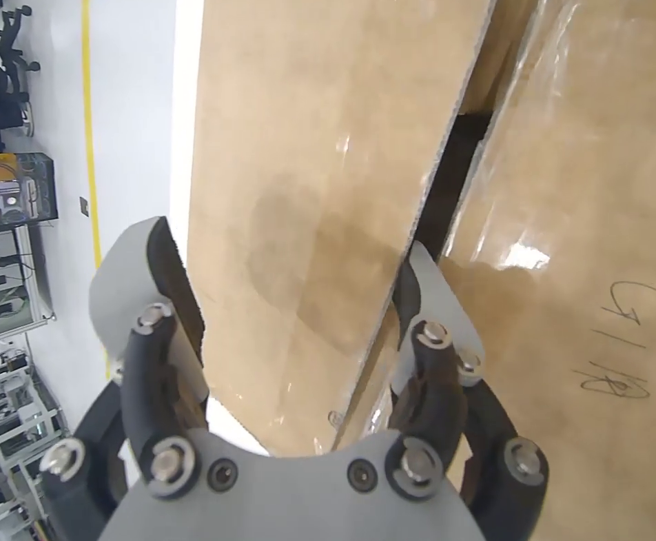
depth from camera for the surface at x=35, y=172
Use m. 1.991 meters
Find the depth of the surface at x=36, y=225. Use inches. 97.0 inches
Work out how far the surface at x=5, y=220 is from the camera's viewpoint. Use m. 1.986 meters
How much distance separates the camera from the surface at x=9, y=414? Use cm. 356.0 centimeters
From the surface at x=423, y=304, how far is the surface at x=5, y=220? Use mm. 2965 millimeters
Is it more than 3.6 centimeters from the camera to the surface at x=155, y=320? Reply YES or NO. YES
